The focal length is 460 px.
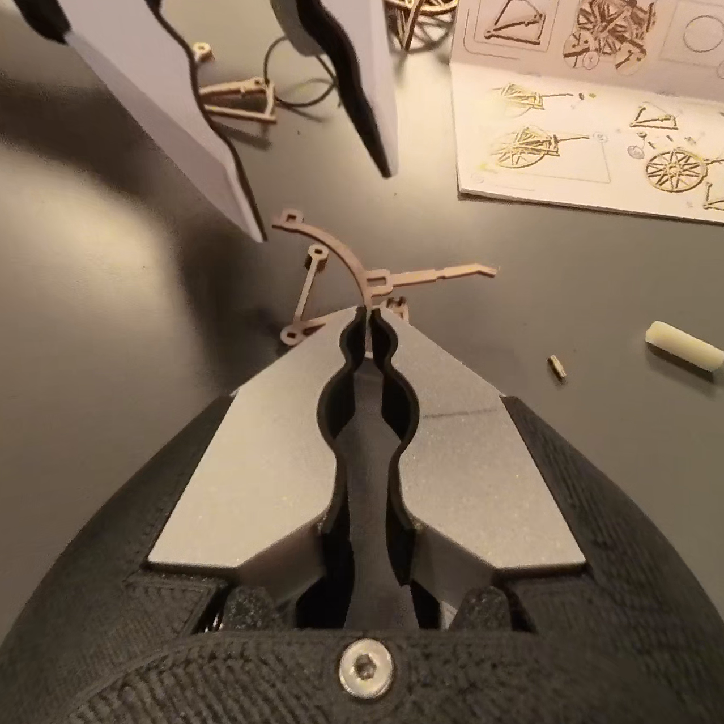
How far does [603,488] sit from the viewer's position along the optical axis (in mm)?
76

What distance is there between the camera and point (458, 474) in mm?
79

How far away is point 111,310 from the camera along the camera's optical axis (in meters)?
0.17

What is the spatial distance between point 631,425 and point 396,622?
0.11 metres

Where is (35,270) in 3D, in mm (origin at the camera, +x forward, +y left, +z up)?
(167, 118, 33)

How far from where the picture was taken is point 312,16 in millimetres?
123

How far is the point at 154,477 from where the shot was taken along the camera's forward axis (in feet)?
0.26

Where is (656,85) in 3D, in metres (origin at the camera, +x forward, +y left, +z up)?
(0.246, -0.163, 0.153)

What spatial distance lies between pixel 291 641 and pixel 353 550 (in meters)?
0.10

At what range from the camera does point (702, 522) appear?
16.0 centimetres

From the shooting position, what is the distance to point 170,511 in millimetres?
74

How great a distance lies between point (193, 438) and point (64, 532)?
84 mm

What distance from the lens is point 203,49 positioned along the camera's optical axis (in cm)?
21.7

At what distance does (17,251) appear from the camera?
0.17 meters

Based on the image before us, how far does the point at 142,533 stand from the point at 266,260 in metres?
0.13

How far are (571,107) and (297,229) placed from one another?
17.5 centimetres

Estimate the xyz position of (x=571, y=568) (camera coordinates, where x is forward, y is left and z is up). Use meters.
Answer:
(0.064, -0.030, -0.029)
